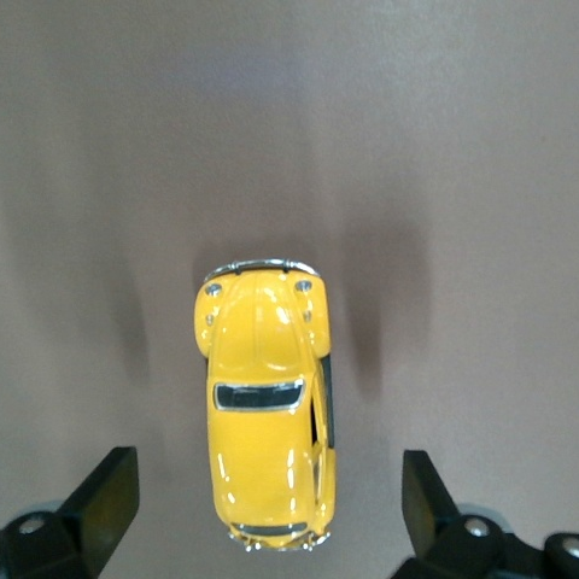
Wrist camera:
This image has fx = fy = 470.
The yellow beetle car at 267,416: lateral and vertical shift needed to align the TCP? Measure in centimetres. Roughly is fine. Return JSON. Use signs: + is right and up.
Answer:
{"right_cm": 0, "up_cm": 2}
